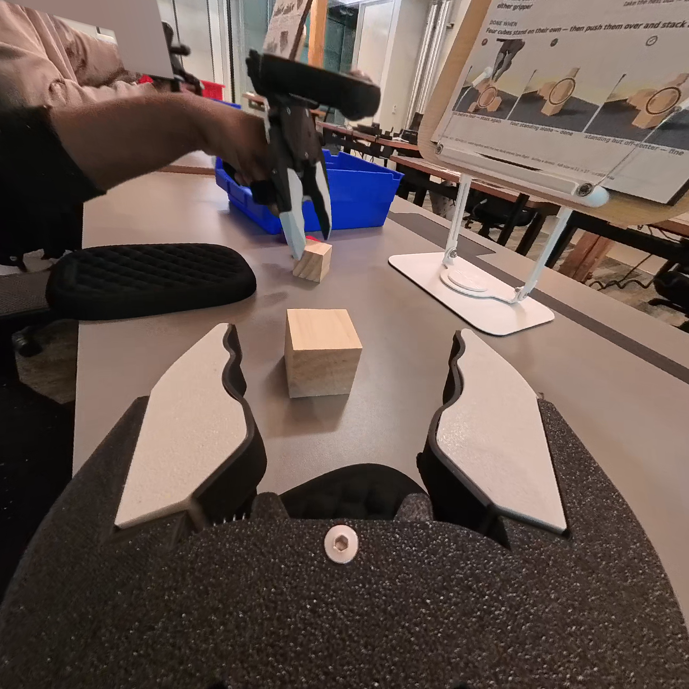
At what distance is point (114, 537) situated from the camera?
0.175 feet

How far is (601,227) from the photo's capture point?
1.473 metres

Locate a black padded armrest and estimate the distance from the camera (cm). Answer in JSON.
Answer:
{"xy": [149, 276], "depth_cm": 28.9}

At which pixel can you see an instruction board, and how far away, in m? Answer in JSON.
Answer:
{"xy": [559, 93], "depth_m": 0.296}

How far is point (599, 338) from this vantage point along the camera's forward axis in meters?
0.394

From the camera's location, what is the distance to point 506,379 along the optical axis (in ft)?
0.301

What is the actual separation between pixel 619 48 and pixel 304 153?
30.1 centimetres

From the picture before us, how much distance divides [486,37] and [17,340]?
146.1cm

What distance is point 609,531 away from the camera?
55 mm

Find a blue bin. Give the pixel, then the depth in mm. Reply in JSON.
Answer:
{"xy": [346, 193], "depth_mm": 510}

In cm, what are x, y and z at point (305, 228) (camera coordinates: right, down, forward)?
(-6.8, -20.2, 50.2)

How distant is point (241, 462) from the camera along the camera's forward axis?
0.221 feet

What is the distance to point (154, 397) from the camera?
0.084m

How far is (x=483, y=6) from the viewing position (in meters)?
0.347

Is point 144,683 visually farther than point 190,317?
No

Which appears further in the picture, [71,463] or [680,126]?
[680,126]

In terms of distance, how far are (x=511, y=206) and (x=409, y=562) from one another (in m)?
2.034

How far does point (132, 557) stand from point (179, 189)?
0.701 metres

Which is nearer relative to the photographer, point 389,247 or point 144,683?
point 144,683

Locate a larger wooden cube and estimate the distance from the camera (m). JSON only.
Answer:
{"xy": [320, 354], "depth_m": 0.203}

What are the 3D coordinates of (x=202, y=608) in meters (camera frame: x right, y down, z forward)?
(-0.021, 0.039, 0.042)
